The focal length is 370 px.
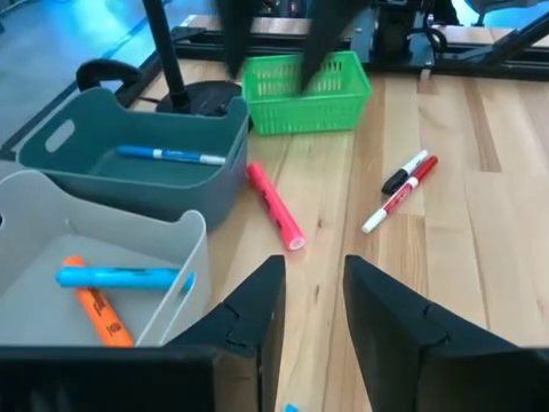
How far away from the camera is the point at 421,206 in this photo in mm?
381

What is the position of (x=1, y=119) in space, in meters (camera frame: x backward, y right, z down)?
(-2.054, -1.498, -0.475)

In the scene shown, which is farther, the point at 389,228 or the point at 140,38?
the point at 140,38

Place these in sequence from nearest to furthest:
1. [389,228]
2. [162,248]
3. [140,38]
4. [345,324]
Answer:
[345,324] < [162,248] < [389,228] < [140,38]

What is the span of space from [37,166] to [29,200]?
49 millimetres

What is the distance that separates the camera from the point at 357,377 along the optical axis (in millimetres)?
271

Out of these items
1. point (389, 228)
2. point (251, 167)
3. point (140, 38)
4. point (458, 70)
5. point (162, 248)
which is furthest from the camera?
point (140, 38)

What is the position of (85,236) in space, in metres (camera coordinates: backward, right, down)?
(-0.373, -0.189, 0.030)

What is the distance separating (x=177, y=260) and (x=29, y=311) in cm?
13.4

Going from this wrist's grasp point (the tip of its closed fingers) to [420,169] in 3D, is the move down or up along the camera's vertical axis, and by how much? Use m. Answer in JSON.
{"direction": "up", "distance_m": 0.060}

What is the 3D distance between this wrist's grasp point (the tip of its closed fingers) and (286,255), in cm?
24.2

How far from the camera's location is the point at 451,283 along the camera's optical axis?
0.32 meters

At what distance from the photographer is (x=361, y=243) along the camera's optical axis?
0.35 meters

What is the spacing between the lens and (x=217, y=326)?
0.06 m

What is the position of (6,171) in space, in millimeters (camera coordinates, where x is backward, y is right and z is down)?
(-1740, -1249, -163)

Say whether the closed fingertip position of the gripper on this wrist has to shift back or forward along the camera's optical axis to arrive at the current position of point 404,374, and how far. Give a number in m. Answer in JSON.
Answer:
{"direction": "back", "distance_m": 0.043}

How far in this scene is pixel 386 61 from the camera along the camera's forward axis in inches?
21.76

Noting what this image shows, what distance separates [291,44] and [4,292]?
1.756 ft

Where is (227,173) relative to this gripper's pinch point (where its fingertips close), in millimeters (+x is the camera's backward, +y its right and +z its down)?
(-226, -55, -49)

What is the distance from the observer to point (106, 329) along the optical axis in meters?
0.29

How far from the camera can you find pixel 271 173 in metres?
0.43

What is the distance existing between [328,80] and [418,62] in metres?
0.14

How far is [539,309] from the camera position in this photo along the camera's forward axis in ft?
0.97

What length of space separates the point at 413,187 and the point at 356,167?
6.8 centimetres

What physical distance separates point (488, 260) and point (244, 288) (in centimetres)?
32.3

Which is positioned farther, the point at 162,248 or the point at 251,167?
the point at 251,167

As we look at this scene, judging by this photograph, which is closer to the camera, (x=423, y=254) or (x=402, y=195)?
(x=423, y=254)
